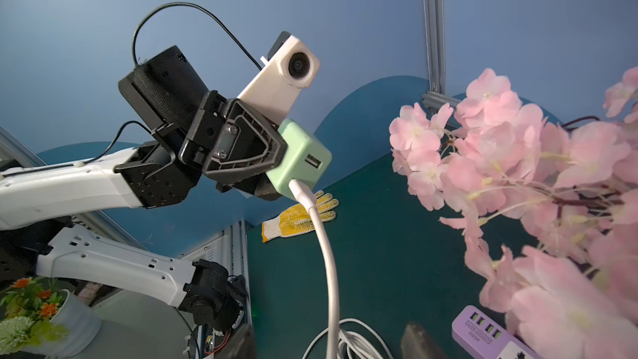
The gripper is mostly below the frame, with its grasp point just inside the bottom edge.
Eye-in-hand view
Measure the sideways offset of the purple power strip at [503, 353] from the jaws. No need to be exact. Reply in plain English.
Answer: Maybe 23 centimeters right.
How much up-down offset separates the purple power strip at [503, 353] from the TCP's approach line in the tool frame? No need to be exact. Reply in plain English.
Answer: 22 centimeters down in the wrist view.
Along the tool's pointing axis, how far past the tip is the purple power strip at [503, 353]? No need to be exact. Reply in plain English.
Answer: 14 centimeters more.
